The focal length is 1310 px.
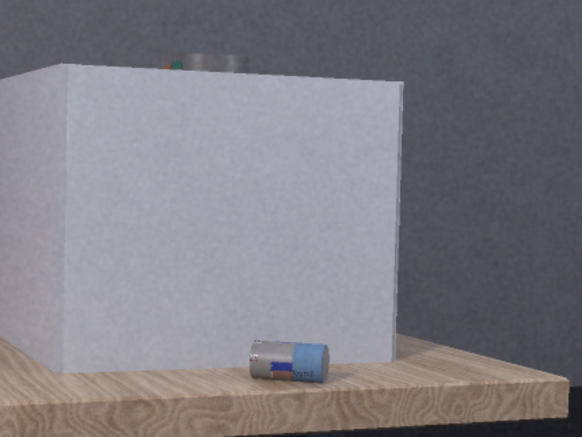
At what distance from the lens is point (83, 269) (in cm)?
89.4

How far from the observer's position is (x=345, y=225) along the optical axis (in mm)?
973

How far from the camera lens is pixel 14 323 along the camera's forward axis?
1017mm

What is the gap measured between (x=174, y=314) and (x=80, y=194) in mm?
108

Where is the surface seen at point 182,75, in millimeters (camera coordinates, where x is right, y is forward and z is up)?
(-76, 917, 100)

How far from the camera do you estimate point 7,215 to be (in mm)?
1045

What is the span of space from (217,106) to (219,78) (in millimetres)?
20

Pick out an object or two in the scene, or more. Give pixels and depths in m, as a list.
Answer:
- battery [289, 361]: 0.878 m

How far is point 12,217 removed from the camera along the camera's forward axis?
3.365ft

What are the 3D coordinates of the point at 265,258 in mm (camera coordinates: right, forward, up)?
(-19, 948, -29)

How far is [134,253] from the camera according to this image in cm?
90.9

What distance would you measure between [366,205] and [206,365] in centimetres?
16.9

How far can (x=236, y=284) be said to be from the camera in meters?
0.940

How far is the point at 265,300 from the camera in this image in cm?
95.0

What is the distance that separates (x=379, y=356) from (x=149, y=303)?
186mm
